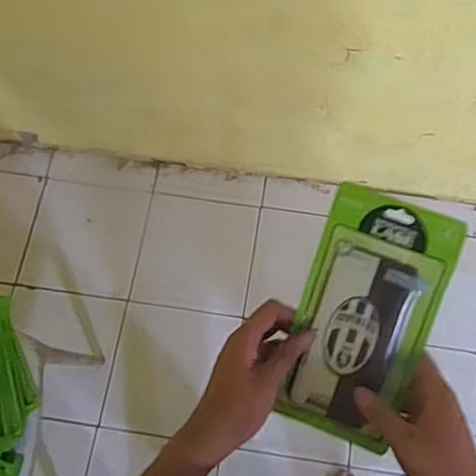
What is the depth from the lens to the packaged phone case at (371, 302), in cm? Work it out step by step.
Edge pixels: (402, 200), (319, 430)
Actual size parallel to the image plane ≈ 20.7 cm
Apparent size = sqrt((402 - 319)^2 + (430 - 200)^2) = 245 px
Focal length ≈ 590 px
Distance from the camera = focal length * actual size / apparent size = 590 * 20.7 / 245 = 49.8 cm
